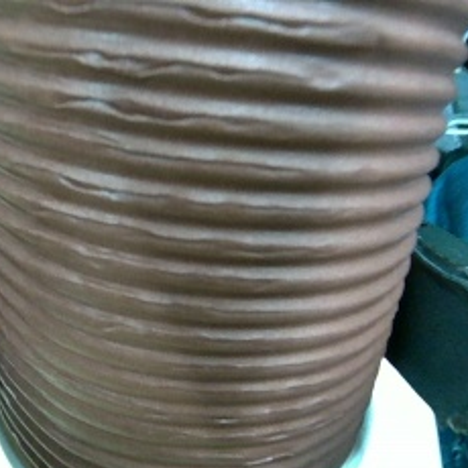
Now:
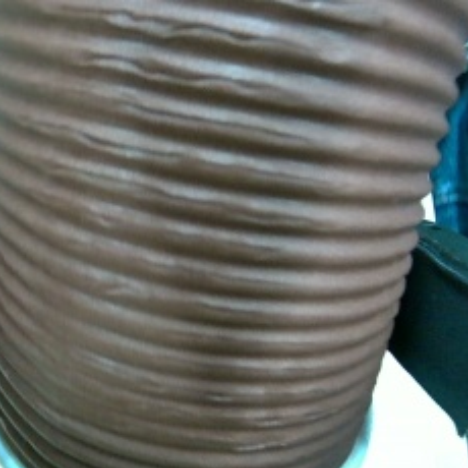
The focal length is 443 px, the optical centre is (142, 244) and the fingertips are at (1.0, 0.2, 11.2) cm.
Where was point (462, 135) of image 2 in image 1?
[439, 207]
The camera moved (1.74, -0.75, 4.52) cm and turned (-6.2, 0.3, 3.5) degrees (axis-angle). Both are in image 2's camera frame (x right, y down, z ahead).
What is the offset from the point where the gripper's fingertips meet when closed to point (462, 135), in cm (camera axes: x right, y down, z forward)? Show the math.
Match in image 1: (439, 207)
Lens distortion: small
Without the rotation = (439, 207) rotated by (6.2, -0.3, -3.5) degrees = (436, 140)
Disparity in x = 436 - 462 = -26 px
Pixels from centre = 436 - 142 = 294 px
Depth = (focal length · move right - pixels from centre · move ahead) / disparity = (443 · 1.74 - 294 · 4.52) / (-26) = (770.82 - 1328.88) / (-26) = -558.06 / (-26) = 21.5 cm
Right of the camera ≈ 15.7 cm
Down from the camera ≈ -5.4 cm
From the fingertips = (right, down, depth) - fingertips = (15.7, -5.4, 21.5) - (1.0, 0.2, 11.2) = (14.7, -5.6, 10.3) cm
If I closed now, would that point be between the fingertips? no
